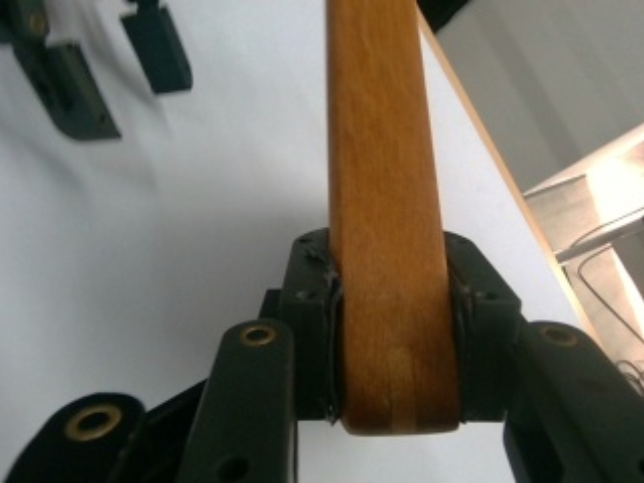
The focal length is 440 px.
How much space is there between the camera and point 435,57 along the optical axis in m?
0.461

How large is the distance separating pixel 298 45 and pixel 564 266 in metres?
2.048

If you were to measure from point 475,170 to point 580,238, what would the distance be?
2.177m

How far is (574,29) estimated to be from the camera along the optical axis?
149.0cm

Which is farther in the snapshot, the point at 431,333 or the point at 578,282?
the point at 578,282

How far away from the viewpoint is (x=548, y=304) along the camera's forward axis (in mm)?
380

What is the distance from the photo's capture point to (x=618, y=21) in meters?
1.388

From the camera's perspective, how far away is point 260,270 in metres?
0.236

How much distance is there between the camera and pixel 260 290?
0.759ft

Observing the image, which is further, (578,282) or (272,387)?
(578,282)

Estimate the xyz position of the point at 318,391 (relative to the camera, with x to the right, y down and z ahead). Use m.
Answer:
(0.000, 0.027, 0.079)

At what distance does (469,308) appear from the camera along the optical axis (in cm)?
7.8

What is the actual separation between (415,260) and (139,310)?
0.147m

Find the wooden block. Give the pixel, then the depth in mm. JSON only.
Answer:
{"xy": [381, 202], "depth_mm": 93}

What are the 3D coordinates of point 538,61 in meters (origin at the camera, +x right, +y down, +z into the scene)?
(0.820, -0.682, 1.607)

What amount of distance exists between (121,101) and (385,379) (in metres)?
0.214

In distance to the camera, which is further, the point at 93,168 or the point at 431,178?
the point at 93,168

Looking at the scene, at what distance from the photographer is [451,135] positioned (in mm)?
406
